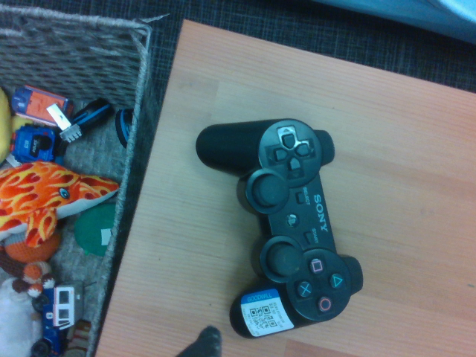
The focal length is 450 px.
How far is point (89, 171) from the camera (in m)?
0.787
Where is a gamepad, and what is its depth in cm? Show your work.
Position in the image: (306, 286)
Endpoints: (261, 120), (302, 325)
Span in the image = sqrt((302 - 261)^2 + (325 - 120)^2) = 209 px
Actual span: about 13.8 cm
Depth = focal length * actual span / span in the image = 450 * 13.8 / 209 = 29.7 cm
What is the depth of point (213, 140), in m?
0.317
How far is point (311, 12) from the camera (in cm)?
81.9
